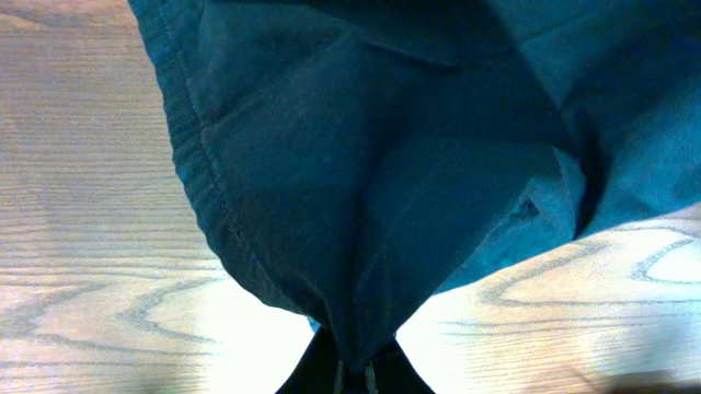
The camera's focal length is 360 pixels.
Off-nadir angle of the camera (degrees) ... 23
